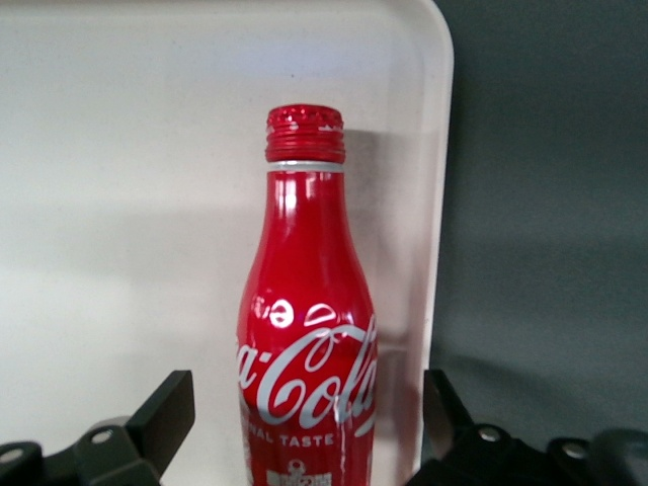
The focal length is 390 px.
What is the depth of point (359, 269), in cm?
14.4
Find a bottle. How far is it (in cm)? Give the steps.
Position in the image: (307, 323)
Edge pixels: (243, 295), (369, 295)
Apparent size = 369 - 243 = 126 px
True size ≈ 4.5 cm
Distance = focal length × true size / apparent size = 390 × 4.5 / 126 = 13.9 cm
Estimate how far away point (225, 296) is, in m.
0.189
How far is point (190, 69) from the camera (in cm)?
18.2
